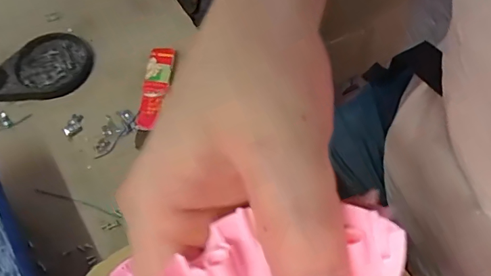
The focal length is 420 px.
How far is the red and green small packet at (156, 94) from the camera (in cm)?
36.1
